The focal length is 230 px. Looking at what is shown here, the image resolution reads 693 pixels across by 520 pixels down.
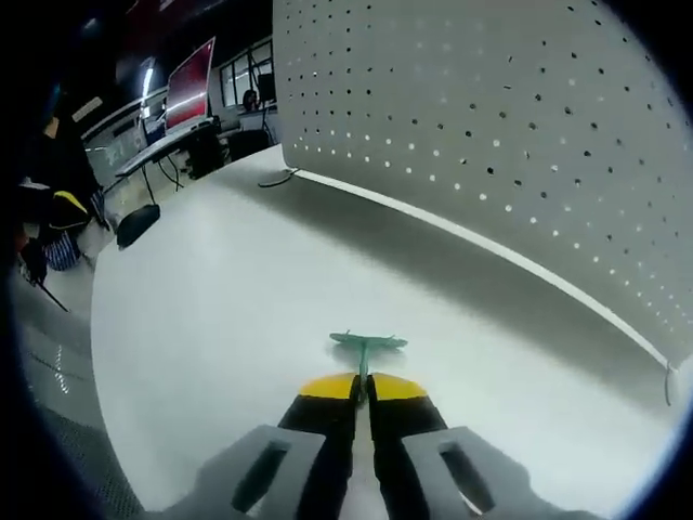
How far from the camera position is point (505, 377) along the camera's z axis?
0.113m

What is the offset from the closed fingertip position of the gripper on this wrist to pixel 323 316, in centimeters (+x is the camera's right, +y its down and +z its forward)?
(-3.6, -2.1, 2.4)

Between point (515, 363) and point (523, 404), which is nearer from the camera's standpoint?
point (523, 404)

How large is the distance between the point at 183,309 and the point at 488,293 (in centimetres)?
25.6

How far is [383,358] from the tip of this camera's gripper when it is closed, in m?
0.004

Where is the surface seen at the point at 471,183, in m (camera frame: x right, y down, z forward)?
(0.099, -0.073, 0.178)

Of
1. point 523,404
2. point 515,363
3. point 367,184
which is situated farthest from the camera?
point 367,184

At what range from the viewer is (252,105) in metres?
2.638

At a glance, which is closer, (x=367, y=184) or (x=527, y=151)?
(x=527, y=151)

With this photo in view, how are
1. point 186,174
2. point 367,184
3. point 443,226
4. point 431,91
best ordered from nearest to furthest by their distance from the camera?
point 431,91 < point 443,226 < point 367,184 < point 186,174

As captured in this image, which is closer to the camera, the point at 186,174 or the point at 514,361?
the point at 514,361

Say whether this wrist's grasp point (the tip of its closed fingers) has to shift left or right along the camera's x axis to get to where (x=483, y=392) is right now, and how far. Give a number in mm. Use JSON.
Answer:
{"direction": "right", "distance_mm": 63}

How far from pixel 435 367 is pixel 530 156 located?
0.172 meters

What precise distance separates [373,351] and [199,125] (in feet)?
1.975

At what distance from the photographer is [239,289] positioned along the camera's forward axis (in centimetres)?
16.7

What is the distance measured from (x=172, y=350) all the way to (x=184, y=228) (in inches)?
7.50

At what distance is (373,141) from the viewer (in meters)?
0.216

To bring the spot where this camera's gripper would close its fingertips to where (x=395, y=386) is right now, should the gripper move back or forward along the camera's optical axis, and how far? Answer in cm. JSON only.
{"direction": "back", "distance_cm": 4.0}

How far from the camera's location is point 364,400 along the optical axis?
114 millimetres

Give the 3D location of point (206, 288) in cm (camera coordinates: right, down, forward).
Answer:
(-13.5, 2.0, 16.7)

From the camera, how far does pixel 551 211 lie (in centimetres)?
13.8

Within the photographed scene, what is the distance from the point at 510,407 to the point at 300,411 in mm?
123

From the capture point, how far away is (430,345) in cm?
13.5

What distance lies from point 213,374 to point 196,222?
0.222 metres

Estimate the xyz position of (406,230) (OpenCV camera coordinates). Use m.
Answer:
(0.046, -0.035, 0.222)

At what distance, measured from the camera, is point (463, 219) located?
0.669 feet

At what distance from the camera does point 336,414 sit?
0.218ft
